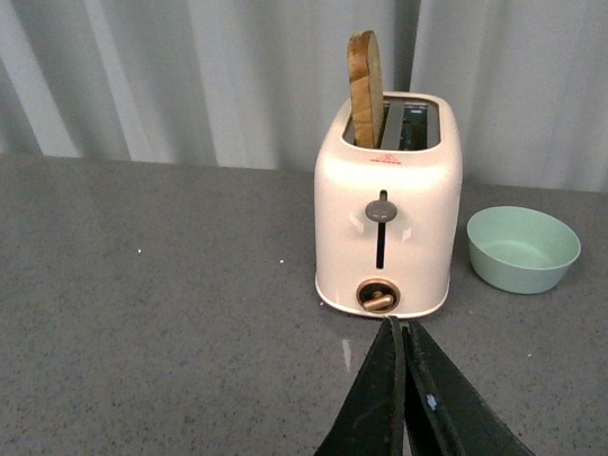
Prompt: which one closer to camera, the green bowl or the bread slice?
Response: the bread slice

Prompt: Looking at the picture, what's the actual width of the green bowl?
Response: roughly 4.5 in

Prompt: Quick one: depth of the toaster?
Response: roughly 13.6 in

